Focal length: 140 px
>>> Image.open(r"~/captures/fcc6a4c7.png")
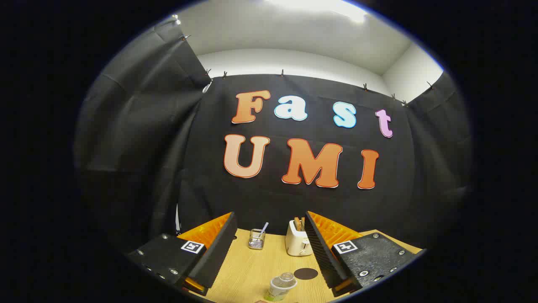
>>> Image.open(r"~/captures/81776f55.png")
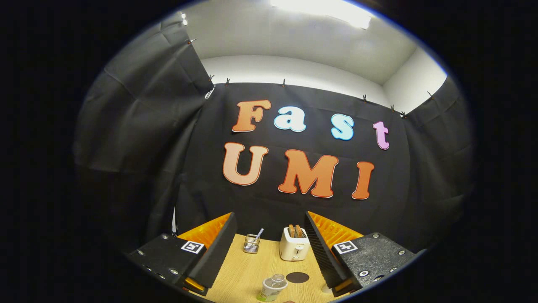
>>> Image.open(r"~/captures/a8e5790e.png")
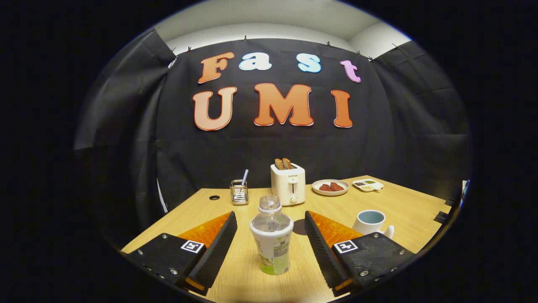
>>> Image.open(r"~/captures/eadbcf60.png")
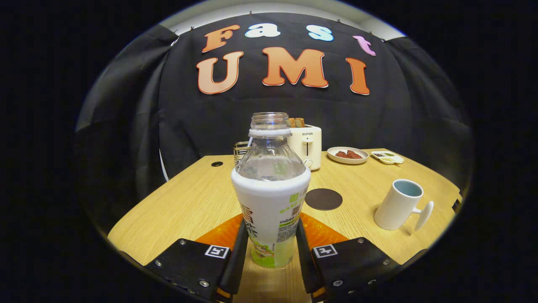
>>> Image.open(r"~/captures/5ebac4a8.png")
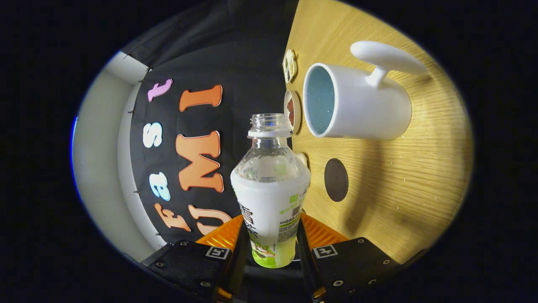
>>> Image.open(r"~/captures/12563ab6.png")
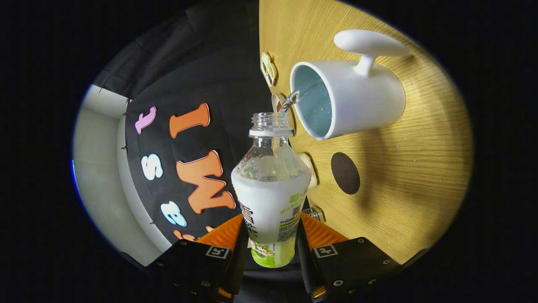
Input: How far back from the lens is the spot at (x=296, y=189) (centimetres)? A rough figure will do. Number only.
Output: 8
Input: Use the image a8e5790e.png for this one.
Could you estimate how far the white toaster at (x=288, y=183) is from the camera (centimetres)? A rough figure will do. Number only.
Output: 46
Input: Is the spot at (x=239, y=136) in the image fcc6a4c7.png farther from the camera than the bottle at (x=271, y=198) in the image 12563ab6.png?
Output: yep
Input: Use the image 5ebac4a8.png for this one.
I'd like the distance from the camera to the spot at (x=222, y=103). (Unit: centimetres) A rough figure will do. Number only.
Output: 61
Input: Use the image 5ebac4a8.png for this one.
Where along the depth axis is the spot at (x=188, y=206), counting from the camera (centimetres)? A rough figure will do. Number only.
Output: 64
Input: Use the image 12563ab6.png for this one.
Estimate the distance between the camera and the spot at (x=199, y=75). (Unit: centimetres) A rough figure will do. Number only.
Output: 61
